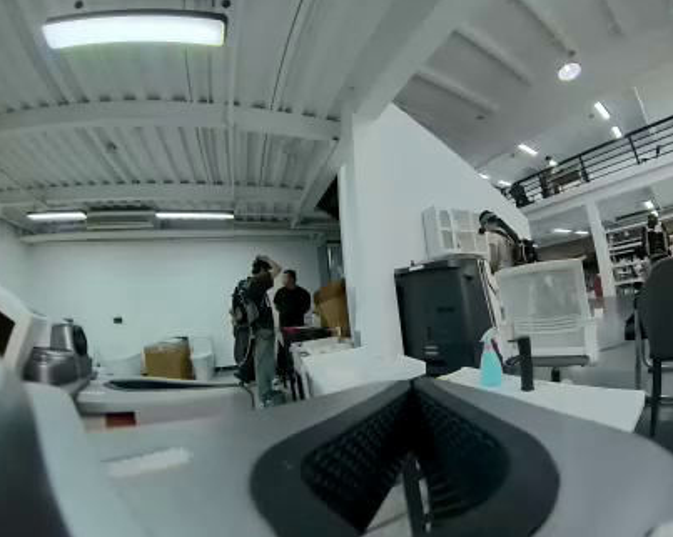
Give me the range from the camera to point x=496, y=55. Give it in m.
3.573 m

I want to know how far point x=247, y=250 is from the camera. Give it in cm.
524.0 cm

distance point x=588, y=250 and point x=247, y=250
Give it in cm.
752.6 cm

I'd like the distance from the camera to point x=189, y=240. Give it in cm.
495.3 cm

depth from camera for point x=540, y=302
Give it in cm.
95.6 cm

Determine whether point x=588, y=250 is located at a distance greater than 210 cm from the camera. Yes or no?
yes

